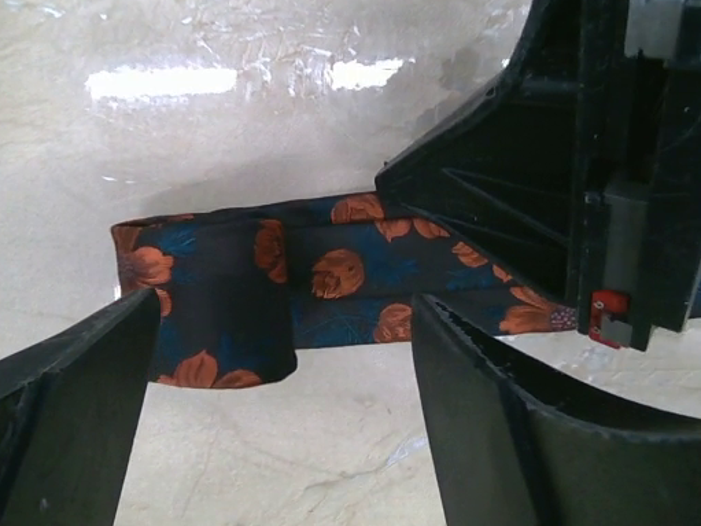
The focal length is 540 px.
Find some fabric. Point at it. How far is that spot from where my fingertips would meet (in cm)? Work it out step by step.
Where the fingertips would meet: at (282, 305), depth ≈ 14.8 cm
Fabric: at (255, 284), depth ≈ 18.1 cm
Forward = object depth - fingertip depth = 18.1 - 14.8 = 3.3 cm
Right of the fingertips ≈ -1.1 cm
Down from the fingertips ≈ -0.2 cm
Total distance = √(forward² + right² + down²) = √(3.3² + (-1.1)² + (-0.2)²) = 3.5 cm
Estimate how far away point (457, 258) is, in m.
0.224
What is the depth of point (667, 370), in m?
0.242
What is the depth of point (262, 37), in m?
0.226
